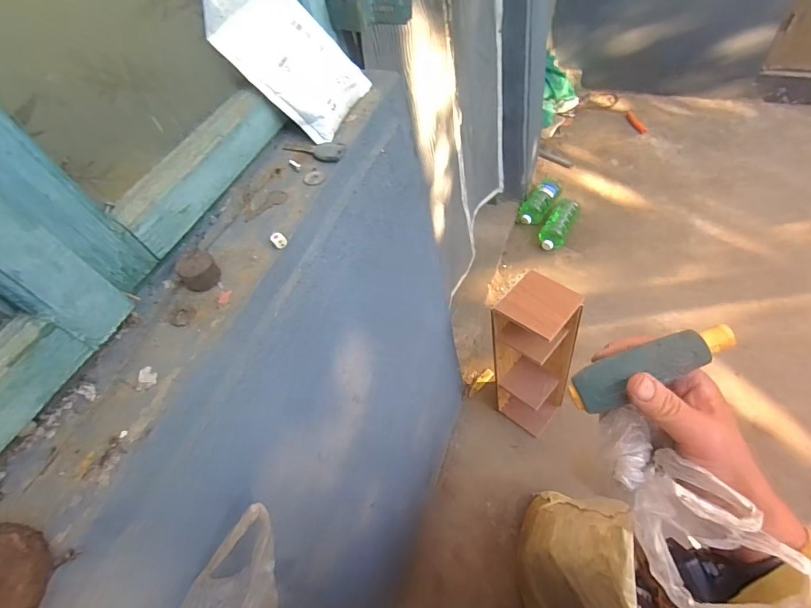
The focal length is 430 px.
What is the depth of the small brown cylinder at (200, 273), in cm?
39.6
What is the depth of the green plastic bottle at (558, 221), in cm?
173.0
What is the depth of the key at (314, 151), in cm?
50.5
